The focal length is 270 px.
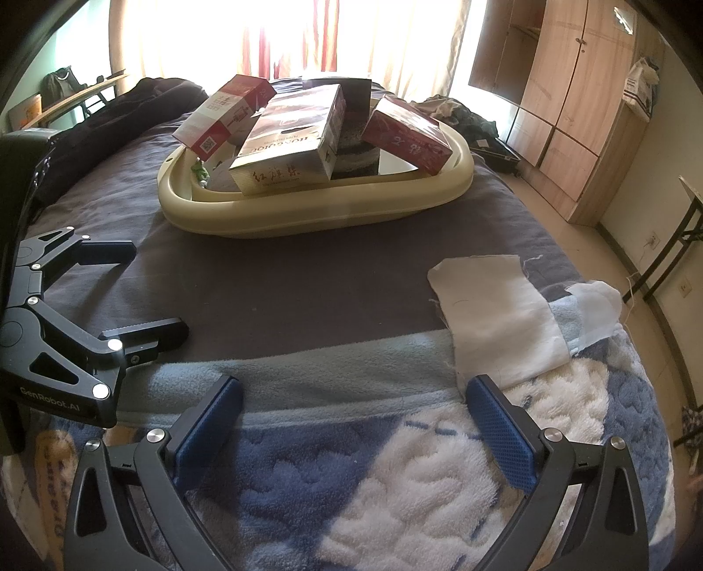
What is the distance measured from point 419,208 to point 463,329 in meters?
0.079

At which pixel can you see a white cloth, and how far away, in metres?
(497, 321), 0.129 metres

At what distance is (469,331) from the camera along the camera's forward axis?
125 millimetres

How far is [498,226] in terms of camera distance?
183 millimetres

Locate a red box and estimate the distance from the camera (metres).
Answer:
(409, 134), 0.144 metres

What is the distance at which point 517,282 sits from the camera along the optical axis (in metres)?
0.149

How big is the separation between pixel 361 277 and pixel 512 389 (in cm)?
10.1

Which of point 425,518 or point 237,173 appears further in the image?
point 237,173

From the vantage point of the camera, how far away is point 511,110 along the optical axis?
115.3cm

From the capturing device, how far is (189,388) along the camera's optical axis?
106 mm

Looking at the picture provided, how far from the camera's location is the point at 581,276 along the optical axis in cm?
15.0

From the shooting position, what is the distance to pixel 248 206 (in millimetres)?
139

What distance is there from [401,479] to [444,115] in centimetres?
169.9

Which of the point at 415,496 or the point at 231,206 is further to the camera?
the point at 231,206

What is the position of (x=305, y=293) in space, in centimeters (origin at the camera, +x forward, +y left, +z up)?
(14.6, 2.9, 0.2)

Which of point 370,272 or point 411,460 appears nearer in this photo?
point 411,460

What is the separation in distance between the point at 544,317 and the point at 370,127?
6.02 inches

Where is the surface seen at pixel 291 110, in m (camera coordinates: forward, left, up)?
(0.149, 0.045, 0.128)

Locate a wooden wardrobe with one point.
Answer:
(571,97)

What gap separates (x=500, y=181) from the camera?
224 mm
